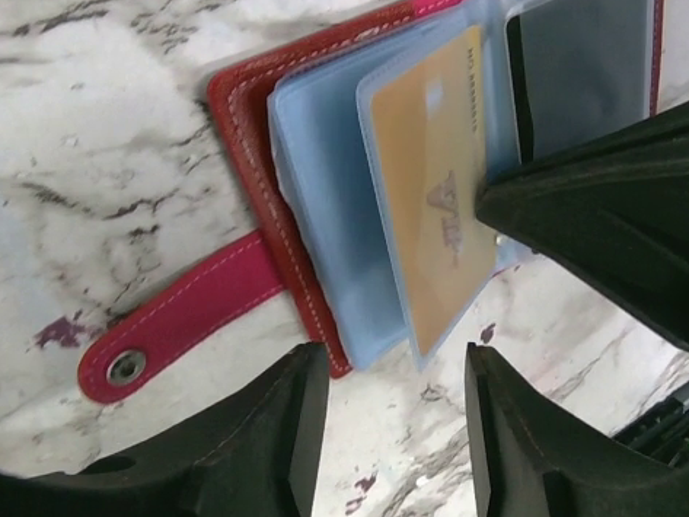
Suppose the image is mirrored across its horizontal midline. Is the red card holder at (x=165, y=328) then right or left of centre? -> left
If I flick the red card holder at (x=165, y=328) sideways toward whichever left-or-right border of the image is farthest, does it go right or left? -> right
